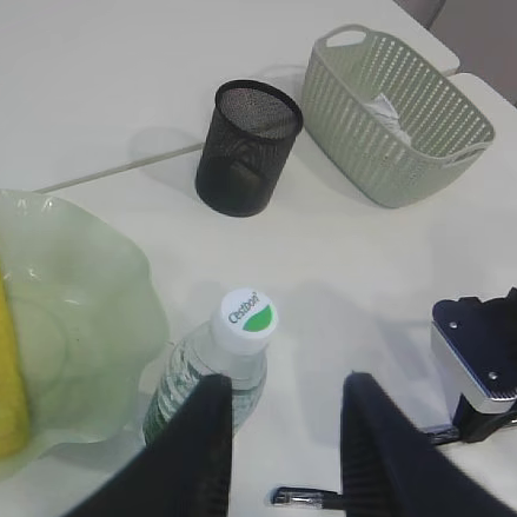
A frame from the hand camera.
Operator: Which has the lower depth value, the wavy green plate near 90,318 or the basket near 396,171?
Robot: The wavy green plate is closer to the camera.
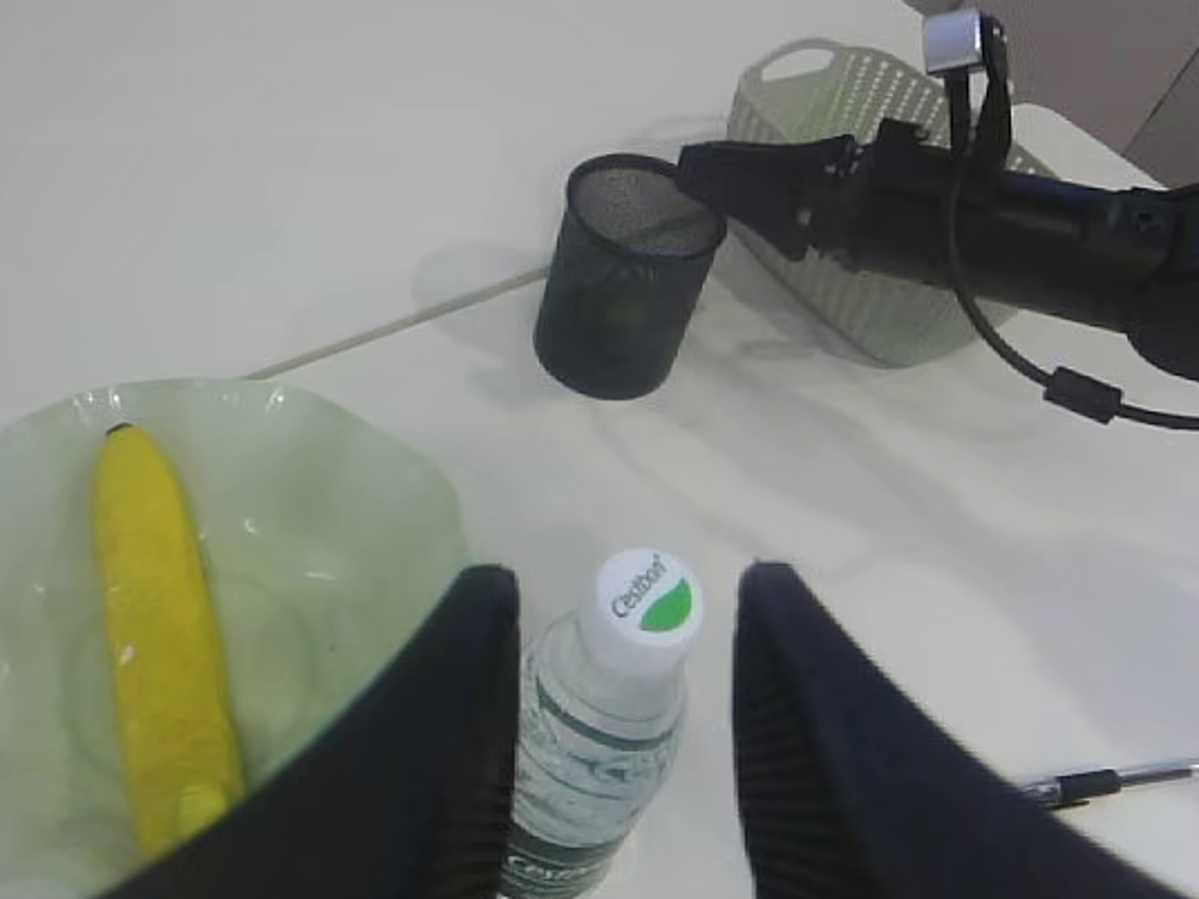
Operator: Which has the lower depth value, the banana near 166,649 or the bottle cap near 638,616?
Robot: The bottle cap is closer to the camera.
